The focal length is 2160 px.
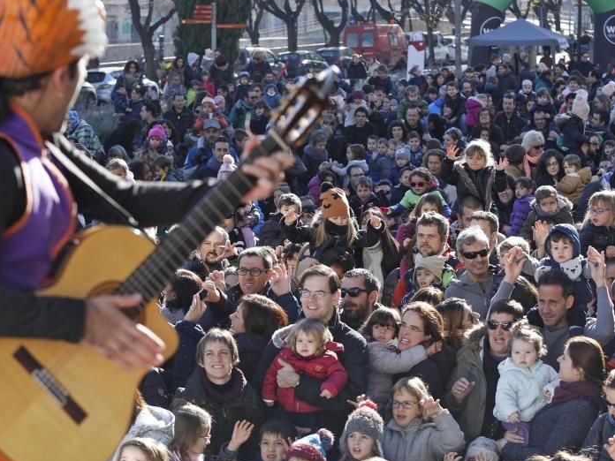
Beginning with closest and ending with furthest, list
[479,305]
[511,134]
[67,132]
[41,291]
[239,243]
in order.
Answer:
[41,291] < [479,305] < [239,243] < [67,132] < [511,134]

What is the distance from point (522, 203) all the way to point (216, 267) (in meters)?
3.53

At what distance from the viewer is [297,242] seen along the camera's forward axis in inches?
647

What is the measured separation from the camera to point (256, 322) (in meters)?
12.4

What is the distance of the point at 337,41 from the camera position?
261 feet

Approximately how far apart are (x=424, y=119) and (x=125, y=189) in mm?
24064

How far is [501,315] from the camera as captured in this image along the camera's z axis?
11771mm

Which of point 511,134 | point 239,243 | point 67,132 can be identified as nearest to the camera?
point 239,243

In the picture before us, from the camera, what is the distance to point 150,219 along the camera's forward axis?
18.2 feet

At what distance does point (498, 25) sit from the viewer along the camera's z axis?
50111mm

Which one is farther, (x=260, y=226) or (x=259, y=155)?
(x=260, y=226)

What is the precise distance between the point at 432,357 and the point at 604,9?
42066mm

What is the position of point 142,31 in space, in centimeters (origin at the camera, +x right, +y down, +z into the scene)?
(-447, -541, 5864)

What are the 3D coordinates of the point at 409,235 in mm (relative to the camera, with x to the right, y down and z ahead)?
(784, 37, 16617)

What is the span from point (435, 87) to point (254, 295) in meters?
22.7

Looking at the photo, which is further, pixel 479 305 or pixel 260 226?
pixel 260 226

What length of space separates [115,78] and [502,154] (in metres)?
35.1

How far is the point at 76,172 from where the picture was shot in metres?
5.22

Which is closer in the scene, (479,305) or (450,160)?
(479,305)

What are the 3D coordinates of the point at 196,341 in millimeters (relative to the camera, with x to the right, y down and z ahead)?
(-640, 640, 12480)

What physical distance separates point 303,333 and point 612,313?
1.92 metres

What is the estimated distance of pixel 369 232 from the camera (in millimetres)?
16031

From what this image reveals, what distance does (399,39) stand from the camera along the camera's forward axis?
72.4 metres
